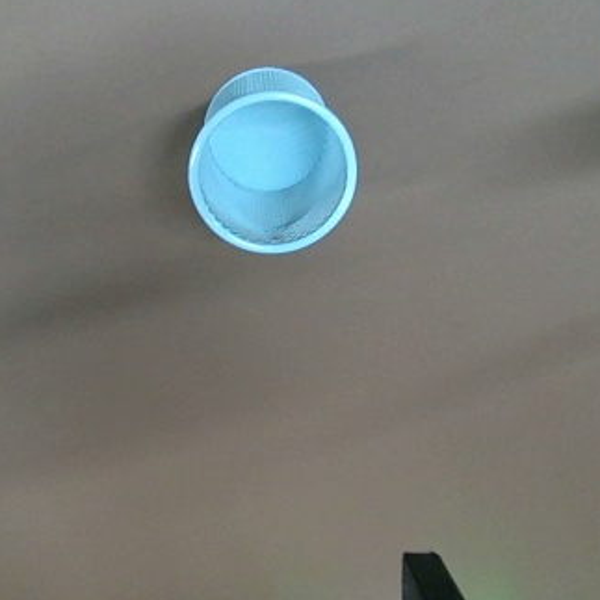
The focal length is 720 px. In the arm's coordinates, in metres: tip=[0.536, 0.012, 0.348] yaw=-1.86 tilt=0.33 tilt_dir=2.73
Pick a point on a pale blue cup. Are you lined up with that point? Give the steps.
Pale blue cup: at (273, 164)
Going straight down, the gripper lands at: (238, 174)
Offset right in the image ≈ 0.023 m
Offset up in the image ≈ 0.006 m
Image right, in the arm's axes = (cos(yaw), sin(yaw)) = (cos(-1.86), sin(-1.86)) = (-0.285, -0.958)
Image up, in the arm's axes = (-sin(yaw), cos(yaw)) = (0.958, -0.285)
Move = offset right * image right + offset up * image up = 0.023 * (-0.285, -0.958) + 0.006 * (0.958, -0.285) = (-0.001, -0.024) m
Target = tip + move = (0.536, 0.012) + (-0.001, -0.024) = (0.535, -0.012) m
Distance to move = sqrt((-0.001)^2 + (-0.024)^2) = 0.024 m
Lined up (within 0.02 m)? 0.024 >= 0.02, so no
